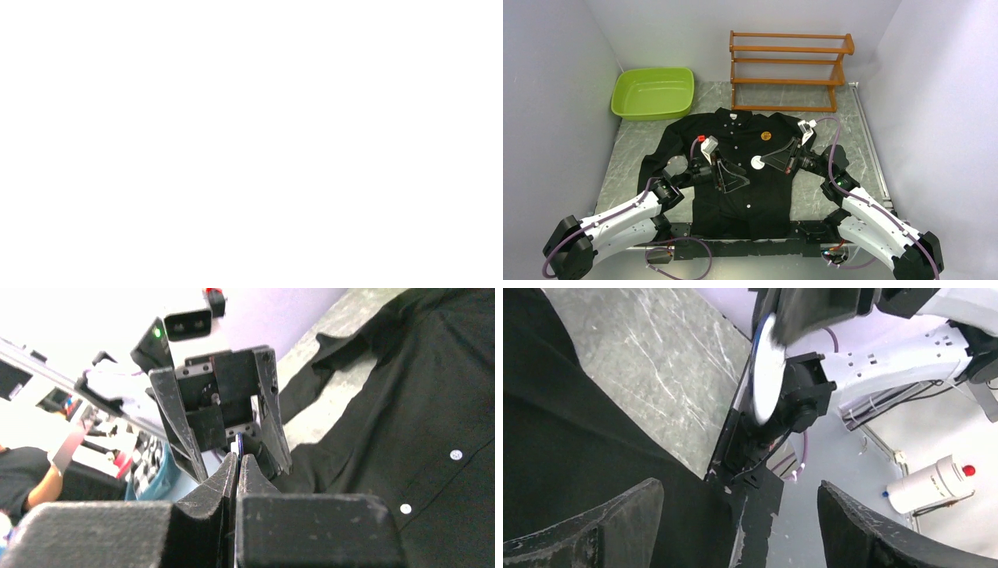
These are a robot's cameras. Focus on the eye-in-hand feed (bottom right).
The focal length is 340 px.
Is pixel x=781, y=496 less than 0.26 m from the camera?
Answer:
no
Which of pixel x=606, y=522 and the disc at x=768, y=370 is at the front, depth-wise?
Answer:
That would be pixel x=606, y=522.
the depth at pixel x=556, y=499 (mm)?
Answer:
Around 291 mm.
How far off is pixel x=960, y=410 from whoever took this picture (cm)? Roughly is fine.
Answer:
Maybe 92 cm.
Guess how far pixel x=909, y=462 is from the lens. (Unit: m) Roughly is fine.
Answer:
It's 1.01 m away.
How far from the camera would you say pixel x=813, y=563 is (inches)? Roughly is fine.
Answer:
19 in.
